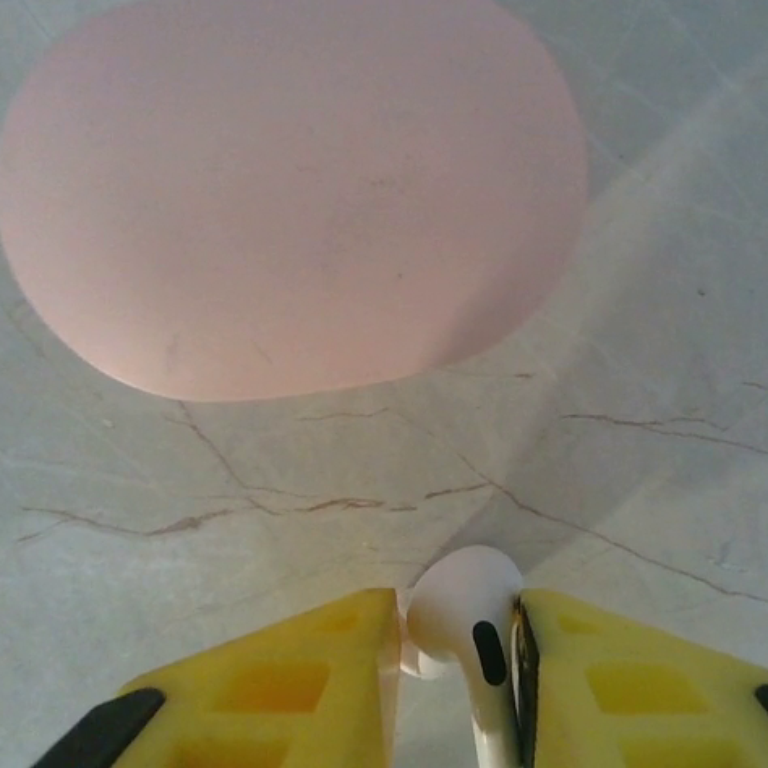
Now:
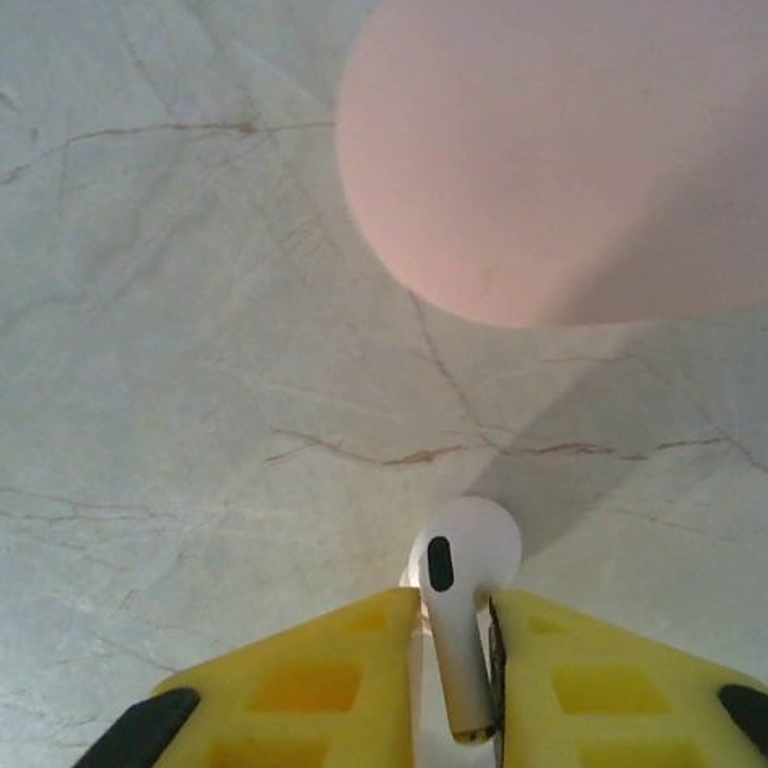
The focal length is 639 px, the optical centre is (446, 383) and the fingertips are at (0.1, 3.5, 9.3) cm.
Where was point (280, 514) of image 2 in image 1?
[40, 597]
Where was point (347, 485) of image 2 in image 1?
[111, 559]
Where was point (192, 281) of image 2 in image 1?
out of view
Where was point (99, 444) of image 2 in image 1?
out of view
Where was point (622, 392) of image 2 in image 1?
[384, 445]
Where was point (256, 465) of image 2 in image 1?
[7, 547]
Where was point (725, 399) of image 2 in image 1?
[484, 445]
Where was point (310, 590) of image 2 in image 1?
[81, 674]
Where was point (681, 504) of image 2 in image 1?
[453, 550]
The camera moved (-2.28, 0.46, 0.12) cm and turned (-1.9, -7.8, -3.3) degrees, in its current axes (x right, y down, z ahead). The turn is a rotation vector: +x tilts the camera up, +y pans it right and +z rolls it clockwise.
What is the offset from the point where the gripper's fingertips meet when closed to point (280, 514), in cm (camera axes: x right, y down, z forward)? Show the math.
Match in image 1: (40, 597)
Lens distortion: small
Without the rotation = (40, 597) rotated by (1.9, 7.8, 3.3) degrees = (146, 540)
Shift in x = 146 - 280 = -134 px
Pixels from centre = 146 - 446 = -300 px
Depth = (focal length * move right - pixels from centre * move ahead) / shift = (639 * (-2.28) - (-300) * 0.12) / (-134) = (-1456.92 - (-36)) / (-134) = -1420.92 / (-134) = 10.6 cm
Right of the camera = (x - centre x) * depth / focal length = (280 - 446) * 10.6 / 639 = -2.8 cm
Down from the camera = (y - centre y) * depth / focal length = (514 - 383) * 10.6 / 639 = 2.2 cm
From the fingertips = (right, down, depth) - fingertips = (-2.8, 2.2, 10.6) - (0.1, 3.5, 9.3) = (-2.9, -1.3, 1.3) cm
Would the fingertips close on that exact spot? no
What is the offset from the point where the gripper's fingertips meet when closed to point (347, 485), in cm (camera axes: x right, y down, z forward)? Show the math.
Match in image 1: (111, 559)
Lens distortion: small
Without the rotation = (111, 559) rotated by (1.9, 7.8, 3.3) degrees = (209, 511)
Shift in x = 209 - 347 = -138 px
Pixels from centre = 209 - 446 = -237 px
Depth = (focal length * move right - pixels from centre * move ahead) / shift = (639 * (-2.28) - (-237) * 0.12) / (-138) = (-1456.92 - (-28.44)) / (-138) = -1428.48 / (-138) = 10.4 cm
Right of the camera = (x - centre x) * depth / focal length = (347 - 446) * 10.4 / 639 = -1.6 cm
Down from the camera = (y - centre y) * depth / focal length = (485 - 383) * 10.4 / 639 = 1.7 cm
From the fingertips = (right, down, depth) - fingertips = (-1.6, 1.7, 10.4) - (0.1, 3.5, 9.3) = (-1.7, -1.8, 1.1) cm
Would the fingertips close on that exact spot? no
